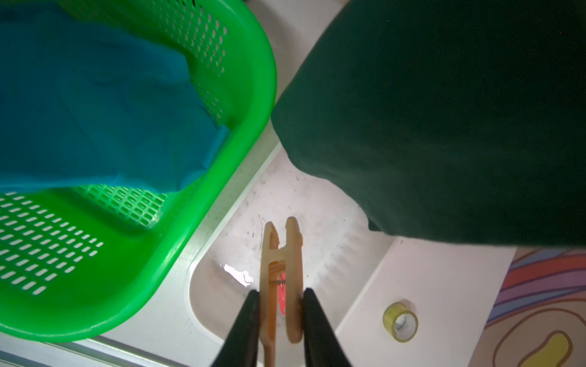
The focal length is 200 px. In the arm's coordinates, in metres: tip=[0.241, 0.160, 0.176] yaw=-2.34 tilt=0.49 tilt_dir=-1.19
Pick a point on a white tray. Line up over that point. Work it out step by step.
White tray: at (316, 203)
Spot straight below the gripper: (256, 223)
Offset right in the image ≈ 0.080 m
Offset up in the image ≈ 0.021 m
Image right, in the arm's axes = (cos(yaw), sin(yaw)) = (cos(-2.34), sin(-2.34)) = (-0.696, -0.718)
Image up, in the arm's axes = (-sin(yaw), cos(yaw)) = (0.718, -0.696)
Move = offset right × image right + offset up × image up = 0.080 × (-0.696, -0.718) + 0.021 × (0.718, -0.696) = (-0.041, -0.072) m
Goal = tip + move = (0.241, 0.160) + (-0.041, -0.072) = (0.200, 0.088) m
Length of the move = √((-0.041)² + (-0.072)²) = 0.083 m
Lined up already (within 0.02 m)? 0.083 ≥ 0.02, so no
